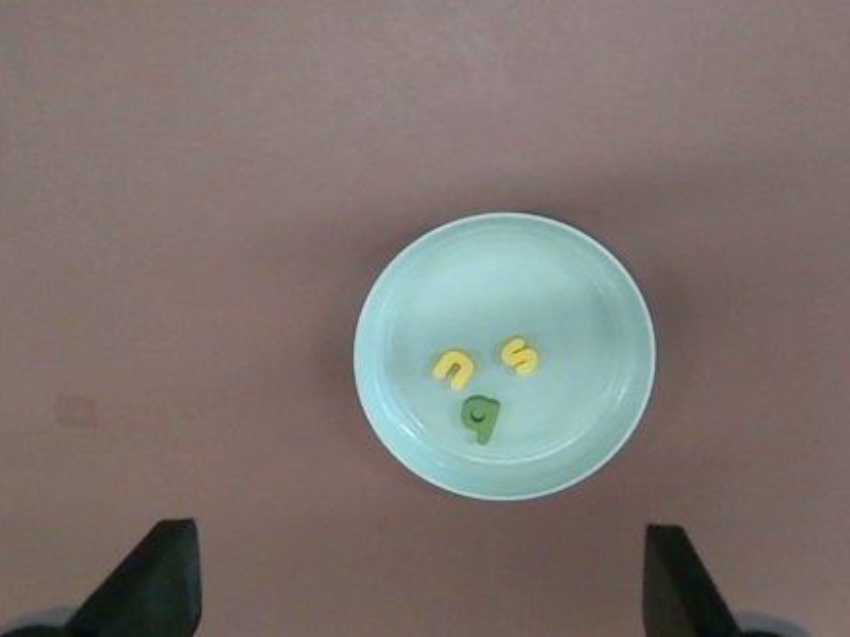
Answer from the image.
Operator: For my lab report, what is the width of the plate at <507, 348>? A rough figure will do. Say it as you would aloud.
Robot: twenty centimetres
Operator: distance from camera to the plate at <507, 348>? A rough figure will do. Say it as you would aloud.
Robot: fifty-one centimetres
